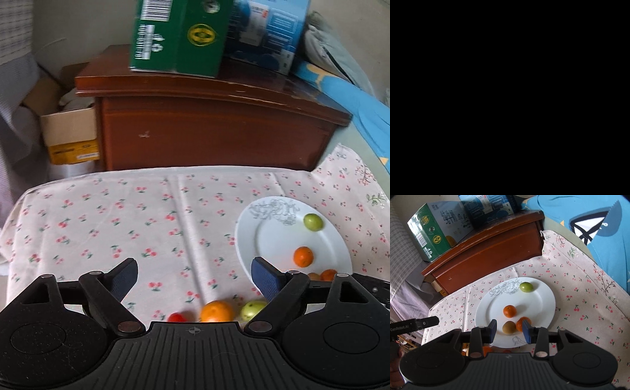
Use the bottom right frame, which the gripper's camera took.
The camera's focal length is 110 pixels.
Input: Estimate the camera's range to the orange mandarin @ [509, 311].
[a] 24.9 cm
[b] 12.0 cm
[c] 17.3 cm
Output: a
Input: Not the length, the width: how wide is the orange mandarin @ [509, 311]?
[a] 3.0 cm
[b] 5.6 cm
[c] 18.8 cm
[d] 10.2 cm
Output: a
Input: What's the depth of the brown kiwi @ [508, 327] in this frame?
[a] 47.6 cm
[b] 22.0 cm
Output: b
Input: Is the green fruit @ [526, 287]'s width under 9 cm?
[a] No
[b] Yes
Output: b
